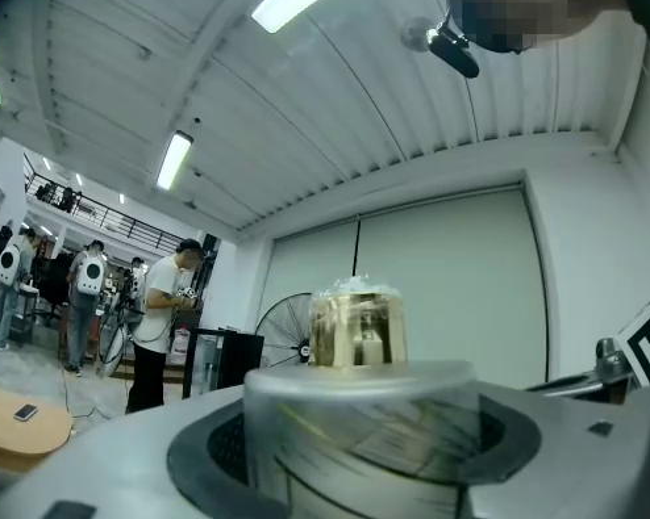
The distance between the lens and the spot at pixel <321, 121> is 177 cm.
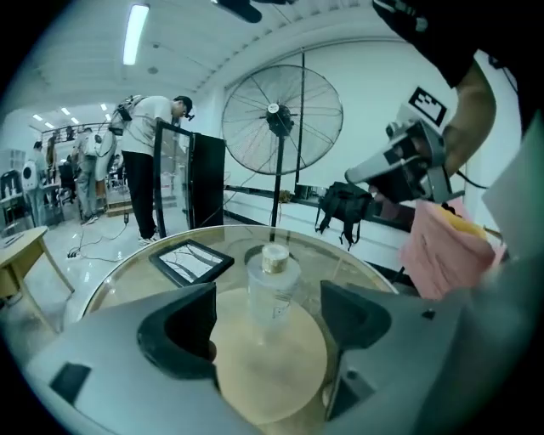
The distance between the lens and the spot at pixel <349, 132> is 108 cm.
